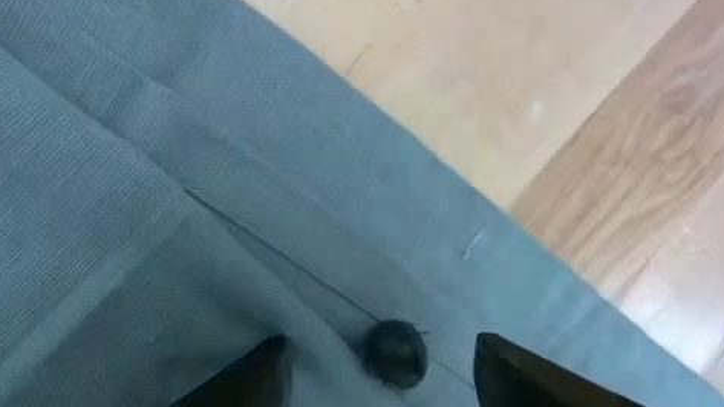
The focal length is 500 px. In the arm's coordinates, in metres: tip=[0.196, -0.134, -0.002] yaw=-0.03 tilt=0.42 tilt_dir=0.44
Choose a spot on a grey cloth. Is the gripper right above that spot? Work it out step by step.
Grey cloth: pixel (35, 205)
Going straight down, the gripper lands at: (377, 356)
Offset right in the picture ≈ -0.065 m
Offset up in the picture ≈ 0.034 m
Picture right, in the arm's axes = (cos(yaw), sin(yaw)) = (cos(-0.03), sin(-0.03)) = (1.000, -0.030)
Picture up, in the arm's axes = (-sin(yaw), cos(yaw)) = (0.030, 1.000)
Move = offset right · picture right + offset up · picture up = -0.065 · (1.000, -0.030) + 0.034 · (0.030, 1.000) = (-0.064, 0.036) m
Target = tip + move = (0.196, -0.134) + (-0.064, 0.036) = (0.132, -0.098) m
Length of the move = √((-0.064)² + 0.036²) = 0.073 m
Lined up (within 0.02 m)? 0.073 ≥ 0.02, so no
